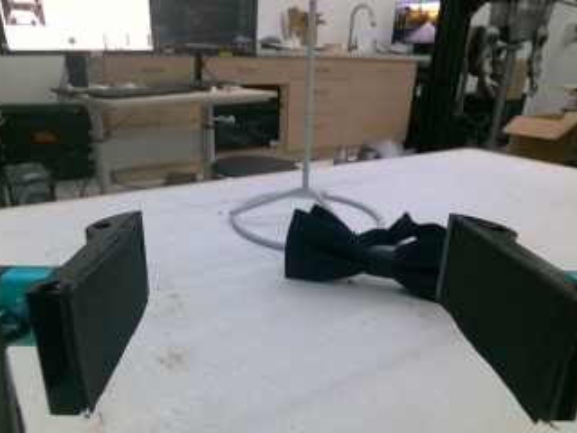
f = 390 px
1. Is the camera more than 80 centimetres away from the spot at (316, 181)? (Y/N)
N
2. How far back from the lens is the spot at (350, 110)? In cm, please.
326.2 centimetres
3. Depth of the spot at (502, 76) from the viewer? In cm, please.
333.8 centimetres
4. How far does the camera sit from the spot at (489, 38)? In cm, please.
331.7 centimetres
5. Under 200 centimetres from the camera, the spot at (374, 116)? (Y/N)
N
